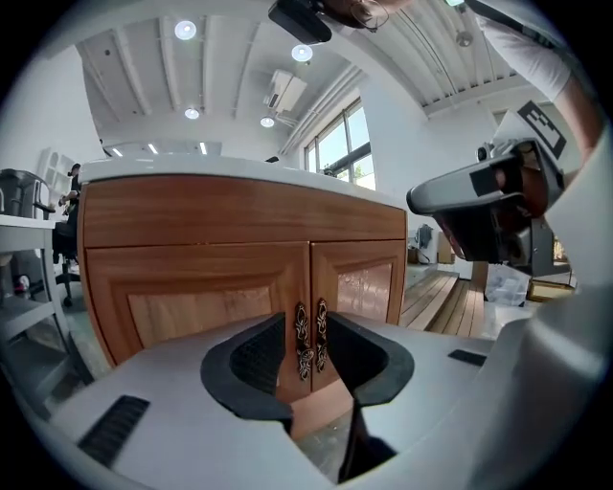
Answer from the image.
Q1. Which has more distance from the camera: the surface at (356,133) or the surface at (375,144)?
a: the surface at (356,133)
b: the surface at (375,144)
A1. a: the surface at (356,133)

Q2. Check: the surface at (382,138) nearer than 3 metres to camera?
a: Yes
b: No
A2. a: Yes

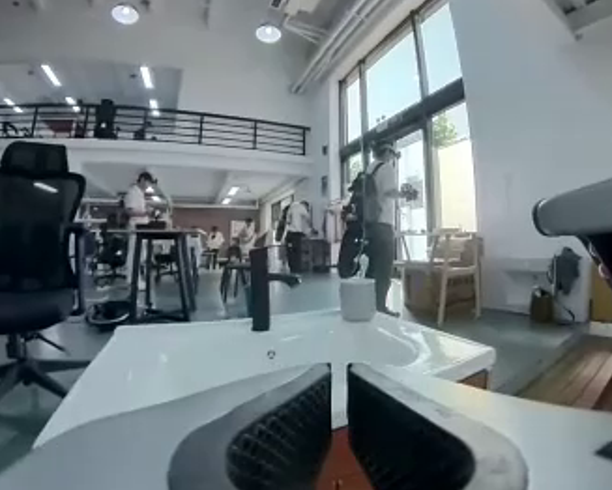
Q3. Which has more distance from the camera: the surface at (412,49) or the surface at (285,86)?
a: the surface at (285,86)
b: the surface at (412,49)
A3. a: the surface at (285,86)

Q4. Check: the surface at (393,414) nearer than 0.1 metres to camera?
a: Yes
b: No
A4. a: Yes

